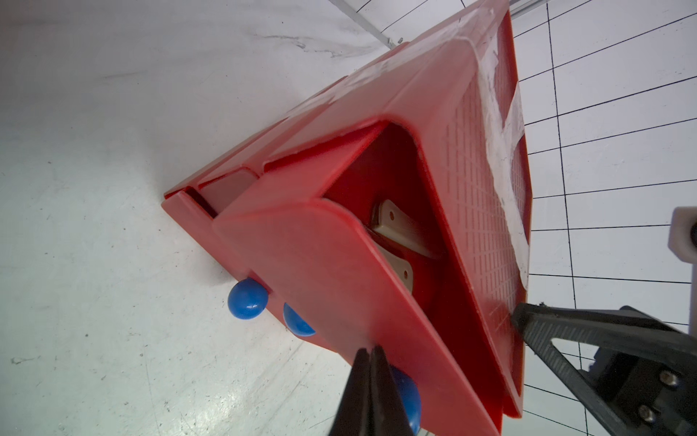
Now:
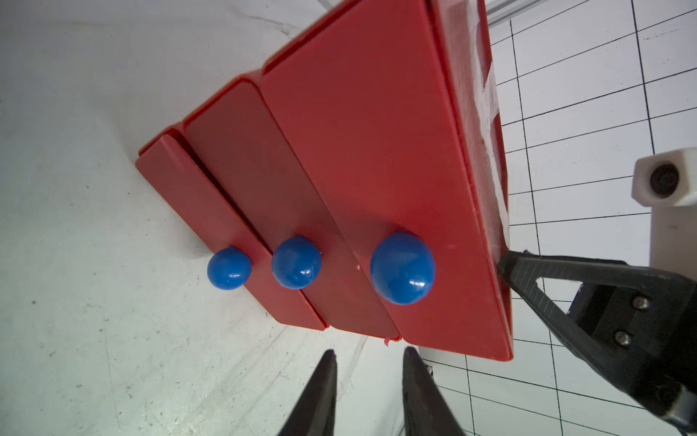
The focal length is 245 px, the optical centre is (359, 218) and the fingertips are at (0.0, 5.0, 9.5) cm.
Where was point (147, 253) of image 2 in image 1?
[177, 283]
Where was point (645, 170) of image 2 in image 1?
[684, 221]
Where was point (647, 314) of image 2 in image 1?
[675, 392]
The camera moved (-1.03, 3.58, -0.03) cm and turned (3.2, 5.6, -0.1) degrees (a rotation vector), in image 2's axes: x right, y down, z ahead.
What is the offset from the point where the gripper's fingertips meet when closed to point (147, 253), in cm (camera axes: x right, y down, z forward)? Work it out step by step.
In image 1: (177, 283)
Lens distortion: small
Without the rotation = (177, 283) rotated by (-3.2, -5.6, 0.1) degrees = (133, 304)
Parallax in y = 304 − 253 = 51 px
Pixels from centre = 304 − 218 = 86 px
Depth = (focal length × move down − pixels from centre × move ahead) / parallax = (245 × 3.58 − 86 × (-0.03)) / 51 = (877.1 − (-2.58)) / 51 = 879.68 / 51 = 17.2 cm
Right of the camera ≈ -14.9 cm
Down from the camera ≈ 2.3 cm
From the fingertips = (right, down, depth) − fingertips = (-14.9, 2.3, 17.2) − (0.0, 5.0, 9.5) = (-14.9, -2.7, 7.7) cm
Would the fingertips close on that exact spot? no
